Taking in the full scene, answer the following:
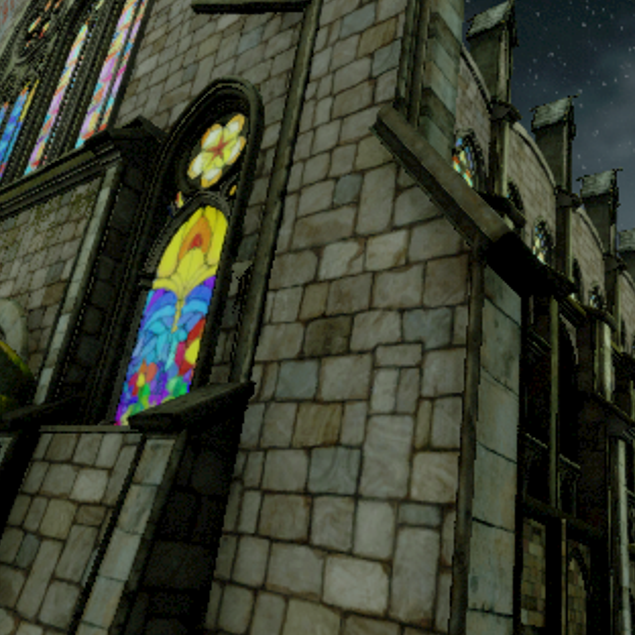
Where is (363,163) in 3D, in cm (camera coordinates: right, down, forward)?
(48, -166, 698)

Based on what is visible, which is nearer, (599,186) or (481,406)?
(481,406)

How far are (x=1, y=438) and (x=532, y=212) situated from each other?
20.5m

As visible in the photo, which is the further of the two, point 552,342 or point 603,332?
point 603,332

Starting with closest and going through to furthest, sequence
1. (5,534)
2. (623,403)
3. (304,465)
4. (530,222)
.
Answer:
(304,465)
(5,534)
(623,403)
(530,222)

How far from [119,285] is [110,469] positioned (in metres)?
3.12

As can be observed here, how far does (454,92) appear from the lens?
7409 millimetres

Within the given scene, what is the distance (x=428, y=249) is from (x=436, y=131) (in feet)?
5.44

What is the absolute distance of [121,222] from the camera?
953cm

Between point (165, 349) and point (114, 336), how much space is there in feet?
5.27

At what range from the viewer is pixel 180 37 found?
11.5 metres

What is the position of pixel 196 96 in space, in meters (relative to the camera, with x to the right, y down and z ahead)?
(-1.89, -3.43, 9.87)

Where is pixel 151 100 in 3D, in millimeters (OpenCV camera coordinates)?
(-2946, -3850, 11240)

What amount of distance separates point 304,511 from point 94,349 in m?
4.55

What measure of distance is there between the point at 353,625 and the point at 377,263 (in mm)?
3150

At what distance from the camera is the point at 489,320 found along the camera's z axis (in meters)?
5.49

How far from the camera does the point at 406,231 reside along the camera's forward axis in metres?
6.27

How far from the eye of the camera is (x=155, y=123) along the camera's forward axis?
1079 centimetres

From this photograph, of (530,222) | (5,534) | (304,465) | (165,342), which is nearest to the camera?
(304,465)

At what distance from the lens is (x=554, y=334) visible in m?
15.0

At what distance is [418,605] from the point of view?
4834mm

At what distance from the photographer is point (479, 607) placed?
4756 mm
